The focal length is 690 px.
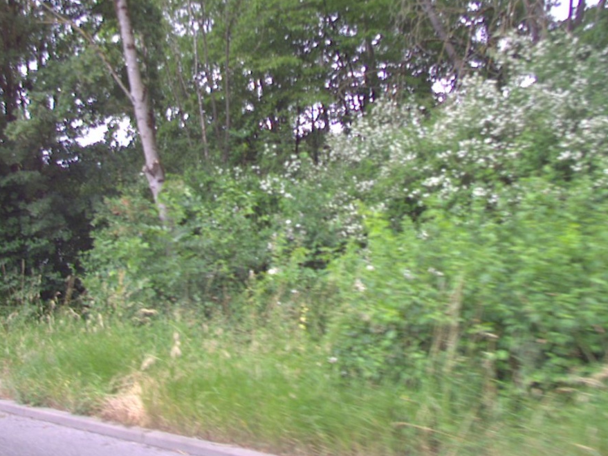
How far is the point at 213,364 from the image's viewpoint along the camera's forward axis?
663 cm

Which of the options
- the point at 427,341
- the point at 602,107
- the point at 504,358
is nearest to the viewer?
the point at 504,358

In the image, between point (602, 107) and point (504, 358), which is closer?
point (504, 358)

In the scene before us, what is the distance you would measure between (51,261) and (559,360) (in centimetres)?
1079

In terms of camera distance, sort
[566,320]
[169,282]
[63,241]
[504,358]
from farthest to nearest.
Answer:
[63,241]
[169,282]
[504,358]
[566,320]

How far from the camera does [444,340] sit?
19.1ft

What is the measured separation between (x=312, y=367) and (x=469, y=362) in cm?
195

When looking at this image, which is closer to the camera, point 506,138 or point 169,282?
point 169,282

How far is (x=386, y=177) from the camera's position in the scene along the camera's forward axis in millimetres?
12319

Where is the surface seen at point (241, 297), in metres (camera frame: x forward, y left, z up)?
(8.75, 0.81, -0.86)

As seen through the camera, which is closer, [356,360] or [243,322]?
[356,360]

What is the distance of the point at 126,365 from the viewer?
700cm

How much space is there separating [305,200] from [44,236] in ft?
16.9

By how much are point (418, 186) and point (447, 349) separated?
656 cm

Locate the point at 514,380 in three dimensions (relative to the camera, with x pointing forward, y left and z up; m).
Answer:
(5.55, -1.62, -1.16)

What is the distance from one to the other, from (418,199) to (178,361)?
6296 millimetres

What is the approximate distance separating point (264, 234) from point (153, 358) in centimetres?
427

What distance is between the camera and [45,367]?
304 inches

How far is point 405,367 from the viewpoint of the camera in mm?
5682

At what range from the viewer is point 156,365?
7037 mm

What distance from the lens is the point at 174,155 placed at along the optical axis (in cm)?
1989

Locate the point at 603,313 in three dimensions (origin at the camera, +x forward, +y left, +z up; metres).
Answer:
(4.77, -1.94, -0.55)

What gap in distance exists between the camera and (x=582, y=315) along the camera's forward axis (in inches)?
190
